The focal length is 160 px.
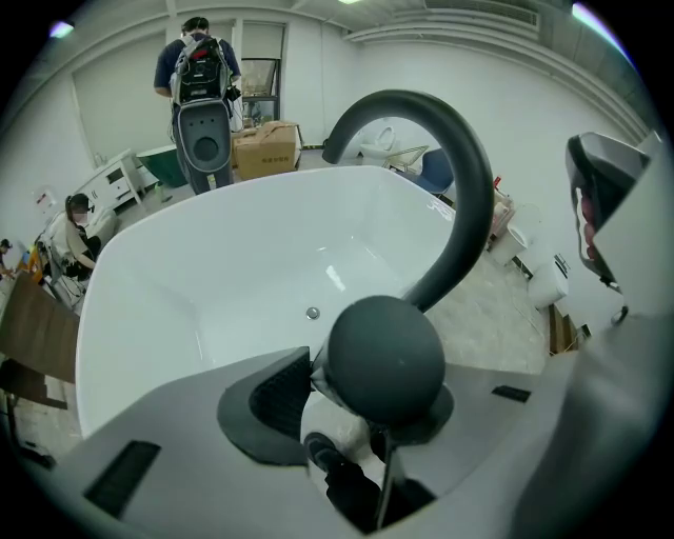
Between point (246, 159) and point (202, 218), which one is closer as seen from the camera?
point (202, 218)

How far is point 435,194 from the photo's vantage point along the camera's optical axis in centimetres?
125.1

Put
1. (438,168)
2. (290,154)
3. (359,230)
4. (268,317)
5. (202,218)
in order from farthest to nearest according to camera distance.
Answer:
1. (290,154)
2. (438,168)
3. (359,230)
4. (268,317)
5. (202,218)

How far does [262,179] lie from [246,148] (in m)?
1.527

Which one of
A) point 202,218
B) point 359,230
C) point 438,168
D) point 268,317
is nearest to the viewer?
point 202,218

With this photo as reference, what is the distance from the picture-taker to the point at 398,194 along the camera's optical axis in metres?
0.829

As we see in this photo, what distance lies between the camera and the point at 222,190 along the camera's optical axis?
51.0 centimetres

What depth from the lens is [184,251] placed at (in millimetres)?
517

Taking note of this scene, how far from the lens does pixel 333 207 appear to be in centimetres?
84.8

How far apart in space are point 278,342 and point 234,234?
513 millimetres

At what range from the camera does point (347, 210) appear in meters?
0.908

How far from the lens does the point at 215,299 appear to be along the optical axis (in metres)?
0.687

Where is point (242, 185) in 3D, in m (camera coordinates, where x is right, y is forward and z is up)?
(-0.359, 0.546, 0.344)

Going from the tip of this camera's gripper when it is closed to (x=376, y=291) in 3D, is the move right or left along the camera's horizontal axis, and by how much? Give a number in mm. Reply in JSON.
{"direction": "right", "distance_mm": 243}

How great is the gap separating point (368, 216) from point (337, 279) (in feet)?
1.559

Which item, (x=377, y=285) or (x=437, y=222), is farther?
(x=377, y=285)

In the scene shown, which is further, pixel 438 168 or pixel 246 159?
pixel 246 159

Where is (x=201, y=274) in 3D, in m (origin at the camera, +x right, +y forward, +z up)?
(-0.599, 0.609, -0.017)

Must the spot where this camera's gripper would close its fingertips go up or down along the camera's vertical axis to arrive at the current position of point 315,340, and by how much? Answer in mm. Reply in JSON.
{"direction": "down", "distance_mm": 257}

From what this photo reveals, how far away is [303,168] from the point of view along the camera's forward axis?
214.1 centimetres

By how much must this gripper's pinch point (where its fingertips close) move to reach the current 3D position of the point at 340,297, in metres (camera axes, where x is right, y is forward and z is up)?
(0.039, 0.701, -0.086)

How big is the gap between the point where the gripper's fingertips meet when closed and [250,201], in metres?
0.689

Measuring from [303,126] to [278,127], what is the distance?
1.527m

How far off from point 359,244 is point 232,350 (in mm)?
948

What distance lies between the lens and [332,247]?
3.284 ft

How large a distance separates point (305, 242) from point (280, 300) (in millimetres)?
343

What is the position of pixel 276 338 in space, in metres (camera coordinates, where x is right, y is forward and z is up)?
(-0.243, 0.645, -0.300)
